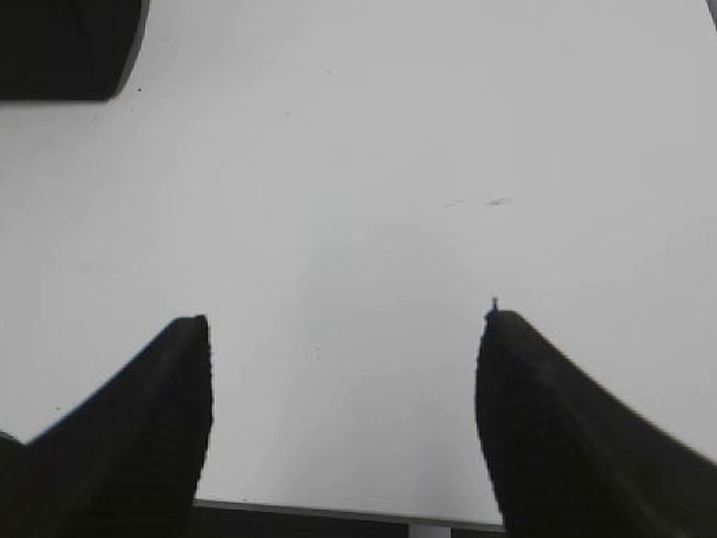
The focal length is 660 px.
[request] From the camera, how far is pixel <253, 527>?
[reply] 32.5 cm
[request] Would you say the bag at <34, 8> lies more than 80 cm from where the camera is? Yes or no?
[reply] no
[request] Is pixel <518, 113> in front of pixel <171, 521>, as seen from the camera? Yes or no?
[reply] no
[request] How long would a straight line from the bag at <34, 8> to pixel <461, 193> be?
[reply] 25.8 cm
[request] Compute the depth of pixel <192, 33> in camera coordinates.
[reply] 44.9 cm
